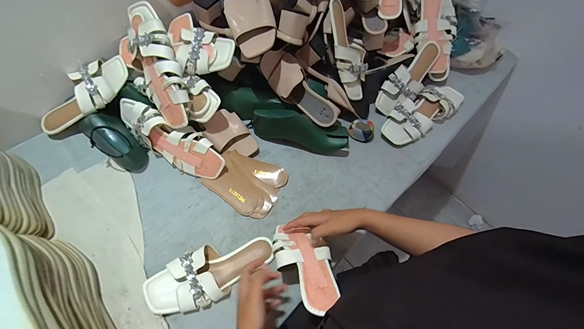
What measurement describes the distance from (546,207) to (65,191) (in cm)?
179.4

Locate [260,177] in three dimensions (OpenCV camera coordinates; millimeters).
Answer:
(-74, 30, 613)

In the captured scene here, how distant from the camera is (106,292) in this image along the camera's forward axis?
490 mm

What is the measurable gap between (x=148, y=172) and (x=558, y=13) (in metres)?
1.09

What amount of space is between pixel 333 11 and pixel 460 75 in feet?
1.50

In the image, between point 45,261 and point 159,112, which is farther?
point 159,112

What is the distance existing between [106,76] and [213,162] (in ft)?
0.98

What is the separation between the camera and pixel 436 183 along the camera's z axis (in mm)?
1422

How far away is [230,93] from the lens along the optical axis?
64.2 cm

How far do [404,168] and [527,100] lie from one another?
0.58 m

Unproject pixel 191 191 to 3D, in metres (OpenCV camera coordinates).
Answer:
(-0.227, 0.060, 0.599)

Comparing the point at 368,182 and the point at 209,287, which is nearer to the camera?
the point at 209,287

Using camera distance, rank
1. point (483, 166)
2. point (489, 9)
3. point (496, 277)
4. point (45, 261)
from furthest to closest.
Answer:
point (483, 166) → point (489, 9) → point (45, 261) → point (496, 277)

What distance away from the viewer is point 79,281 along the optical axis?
0.44 meters

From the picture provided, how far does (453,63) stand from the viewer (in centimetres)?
77.9

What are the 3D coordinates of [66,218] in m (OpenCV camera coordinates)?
(-0.454, 0.109, 0.535)

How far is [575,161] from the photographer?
1018 mm

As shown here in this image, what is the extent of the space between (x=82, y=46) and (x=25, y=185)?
1.015 feet

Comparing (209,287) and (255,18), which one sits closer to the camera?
(209,287)

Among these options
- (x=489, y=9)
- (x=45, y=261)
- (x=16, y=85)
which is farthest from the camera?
(x=489, y=9)

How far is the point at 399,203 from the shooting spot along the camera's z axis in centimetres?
140.0

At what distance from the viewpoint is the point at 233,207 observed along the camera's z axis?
0.58 meters

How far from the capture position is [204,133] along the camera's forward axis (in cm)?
60.7
